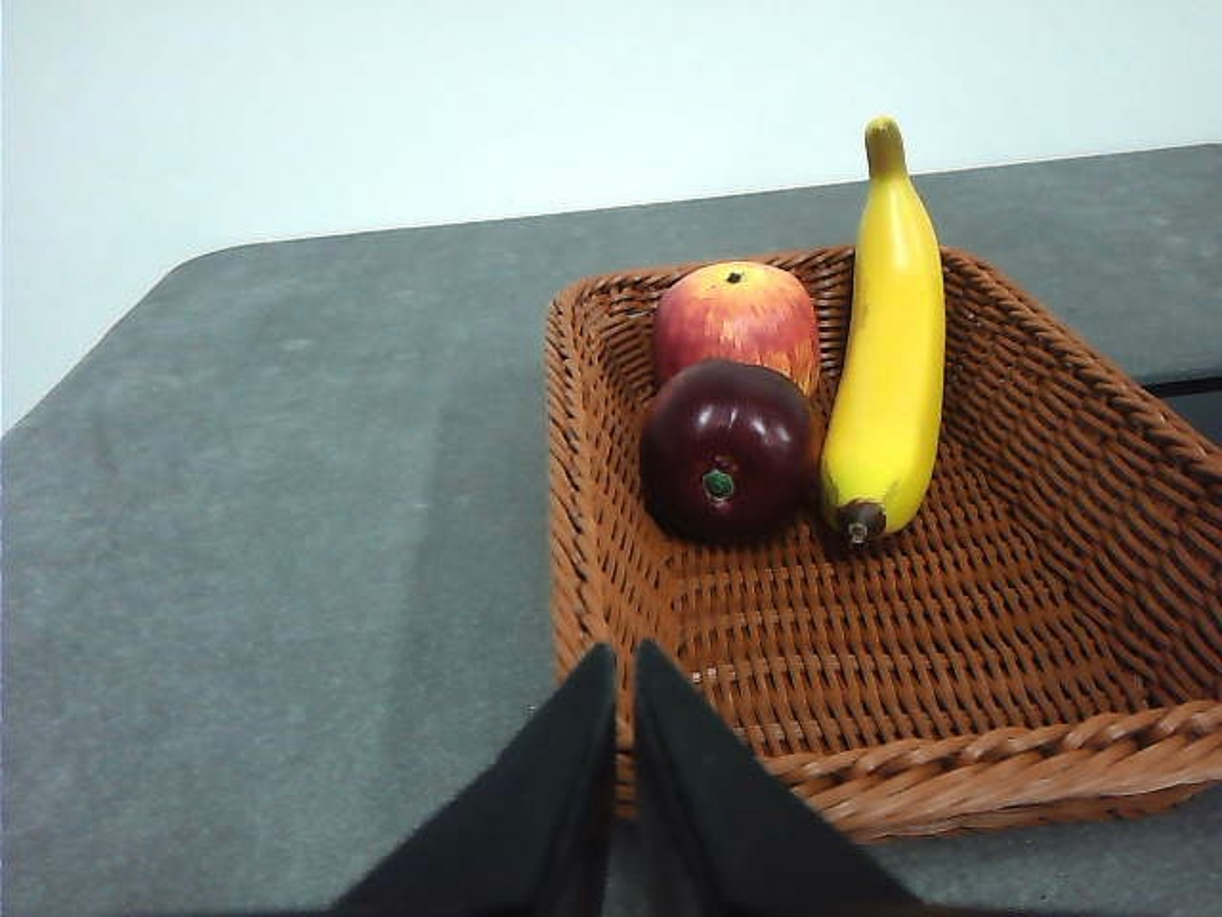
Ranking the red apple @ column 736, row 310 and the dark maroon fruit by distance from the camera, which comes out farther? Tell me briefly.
The red apple is further.

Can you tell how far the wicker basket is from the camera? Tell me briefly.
The depth is 25.8 centimeters.

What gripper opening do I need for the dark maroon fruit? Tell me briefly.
Best guess: 5.9 centimeters.

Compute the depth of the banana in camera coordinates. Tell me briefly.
Close to 28.9 centimeters.

